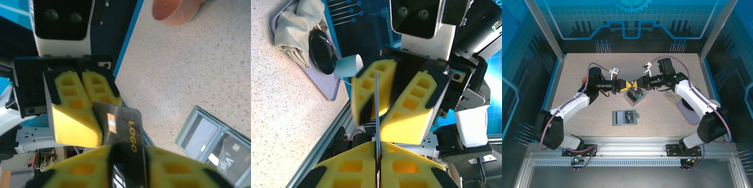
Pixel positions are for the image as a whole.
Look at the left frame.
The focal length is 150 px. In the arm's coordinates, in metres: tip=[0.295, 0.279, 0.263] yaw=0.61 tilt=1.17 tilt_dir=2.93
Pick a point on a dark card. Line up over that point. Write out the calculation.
Dark card: at (124, 131)
Where the gripper would land: (128, 152)
Offset right in the picture: about 0.014 m (measured in the arm's xy plane; from this camera angle, the point appears left of the landing spot)
Offset up in the picture: about 0.012 m
Picture right, in the arm's axes = (cos(yaw), sin(yaw)) = (cos(0.61), sin(0.61)) = (0.820, 0.573)
Picture up, in the arm's axes = (-sin(yaw), cos(yaw)) = (-0.573, 0.820)
Move = offset right * picture right + offset up * picture up = 0.014 * (0.820, 0.573) + 0.012 * (-0.573, 0.820) = (0.005, 0.018) m
New position = tip + move = (0.295, 0.279) + (0.005, 0.018) = (0.300, 0.297) m
Length of the move = sqrt(0.005^2 + 0.018^2) = 0.019 m
Lined up already (within 0.02 m)? 0.019 < 0.02, so yes
